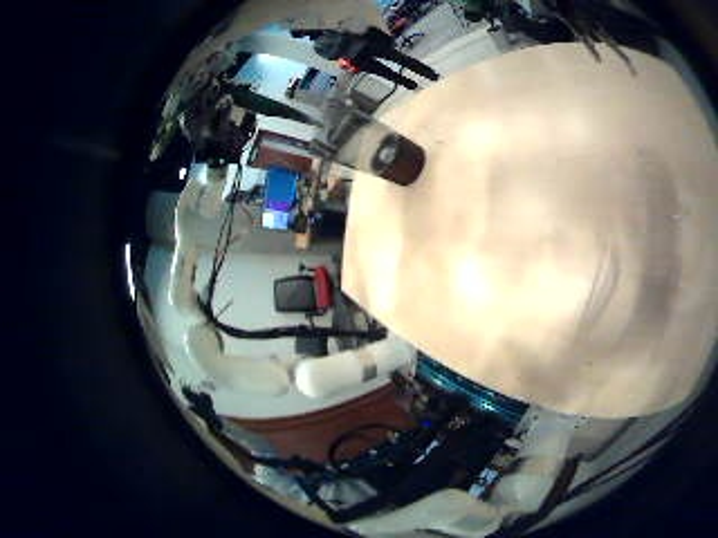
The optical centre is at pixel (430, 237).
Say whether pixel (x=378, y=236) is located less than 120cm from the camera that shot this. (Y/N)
Y
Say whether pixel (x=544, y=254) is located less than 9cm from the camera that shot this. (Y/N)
N
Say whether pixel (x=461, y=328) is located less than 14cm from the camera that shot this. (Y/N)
N
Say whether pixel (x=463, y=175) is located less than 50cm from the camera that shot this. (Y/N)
Y
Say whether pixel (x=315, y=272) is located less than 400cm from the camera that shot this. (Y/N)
Y
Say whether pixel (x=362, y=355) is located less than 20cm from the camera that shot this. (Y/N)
N
